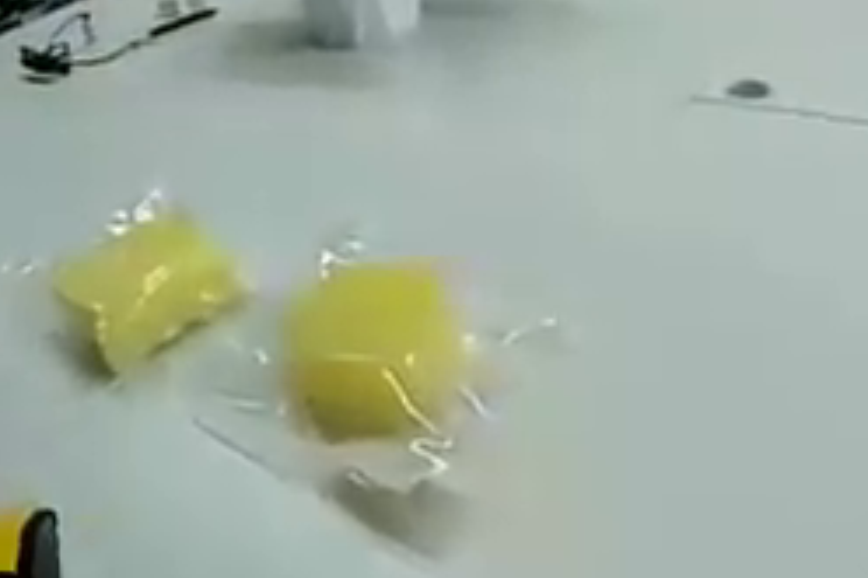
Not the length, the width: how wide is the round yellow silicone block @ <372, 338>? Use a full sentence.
The real-world width of the round yellow silicone block @ <372, 338> is close to 75 millimeters.

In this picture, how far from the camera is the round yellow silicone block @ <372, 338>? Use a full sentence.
Along the camera's viewing axis, the round yellow silicone block @ <372, 338> is 297 millimeters out.

